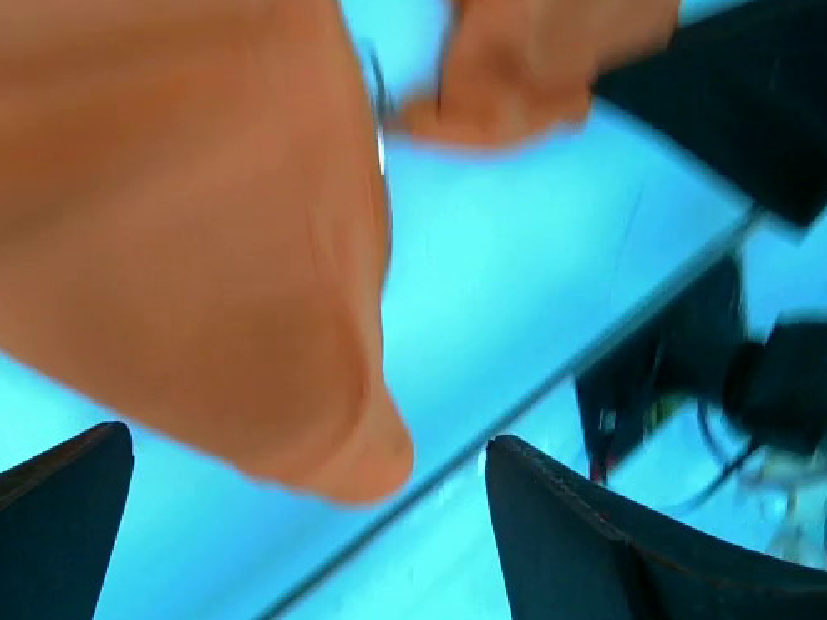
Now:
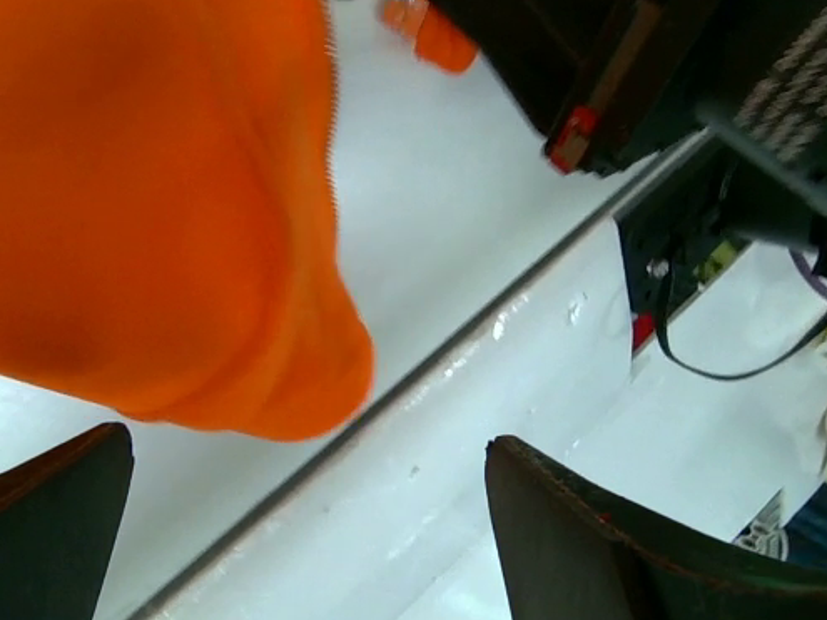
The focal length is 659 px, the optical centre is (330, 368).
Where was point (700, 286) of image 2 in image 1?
[645, 433]
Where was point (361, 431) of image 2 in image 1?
[371, 538]
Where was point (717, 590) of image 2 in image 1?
on the gripper
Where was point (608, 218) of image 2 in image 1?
[570, 378]
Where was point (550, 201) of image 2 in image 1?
[525, 364]
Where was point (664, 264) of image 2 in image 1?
[612, 418]
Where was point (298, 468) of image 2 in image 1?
[320, 565]
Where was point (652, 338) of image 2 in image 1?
[607, 477]
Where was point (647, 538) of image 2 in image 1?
on the gripper
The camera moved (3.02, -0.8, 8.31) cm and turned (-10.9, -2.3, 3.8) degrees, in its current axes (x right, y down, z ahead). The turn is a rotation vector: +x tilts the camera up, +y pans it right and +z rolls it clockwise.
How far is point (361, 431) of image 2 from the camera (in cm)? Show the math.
Same point in image 1: (371, 538)
Lens distortion: small
With the camera's turn undone = (371, 538) rotated by (10.9, 2.3, -3.8) degrees = (403, 406)
Disparity in x = 403 - 361 = 42 px
Pixels from centre = 403 - 330 = 73 px
Depth = (focal length * move right - pixels from centre * move ahead) / disparity = (659 * 3.02 - 73 * 8.31) / 42 = (1990.18 - 606.63) / 42 = 1383.55 / 42 = 32.9 cm
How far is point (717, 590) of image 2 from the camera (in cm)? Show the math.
Same point in image 1: it moves with the camera, so can't triangulate
Depth ~ 6.0 cm
